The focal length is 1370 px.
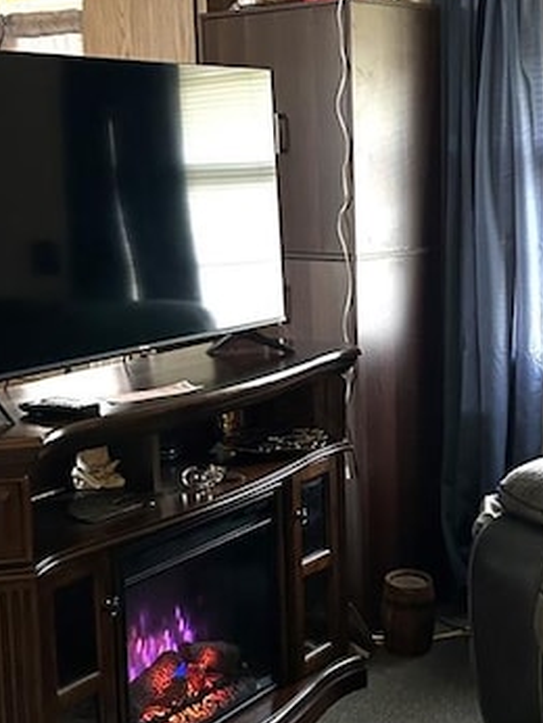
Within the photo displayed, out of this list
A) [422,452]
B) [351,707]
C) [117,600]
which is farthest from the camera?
[422,452]

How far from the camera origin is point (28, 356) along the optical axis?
2838mm

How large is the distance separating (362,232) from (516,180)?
547mm

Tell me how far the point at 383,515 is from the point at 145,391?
3.97ft

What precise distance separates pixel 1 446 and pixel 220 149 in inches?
45.5

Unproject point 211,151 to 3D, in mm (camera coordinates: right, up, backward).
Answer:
(-147, 523, -3412)

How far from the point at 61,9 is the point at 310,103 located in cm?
145

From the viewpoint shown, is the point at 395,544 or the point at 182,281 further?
the point at 395,544

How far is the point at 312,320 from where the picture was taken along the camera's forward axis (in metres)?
4.01

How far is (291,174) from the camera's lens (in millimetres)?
3978

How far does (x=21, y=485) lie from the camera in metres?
2.65

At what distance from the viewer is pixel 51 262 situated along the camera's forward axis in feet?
9.51

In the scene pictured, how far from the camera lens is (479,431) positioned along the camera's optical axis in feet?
13.9

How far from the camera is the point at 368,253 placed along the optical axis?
3958 mm

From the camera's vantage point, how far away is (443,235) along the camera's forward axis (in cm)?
428

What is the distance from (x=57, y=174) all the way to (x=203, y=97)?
2.00 feet

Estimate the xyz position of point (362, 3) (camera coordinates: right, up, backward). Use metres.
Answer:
(0.26, 1.01, -3.85)

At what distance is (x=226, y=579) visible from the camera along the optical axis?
11.2 feet

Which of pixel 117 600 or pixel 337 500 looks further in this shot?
pixel 337 500

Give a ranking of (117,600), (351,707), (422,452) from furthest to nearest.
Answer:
(422,452), (351,707), (117,600)

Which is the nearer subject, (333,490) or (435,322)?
(333,490)

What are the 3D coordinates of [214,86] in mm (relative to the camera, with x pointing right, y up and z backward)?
(-143, 688, -3426)

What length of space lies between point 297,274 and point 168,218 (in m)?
0.85
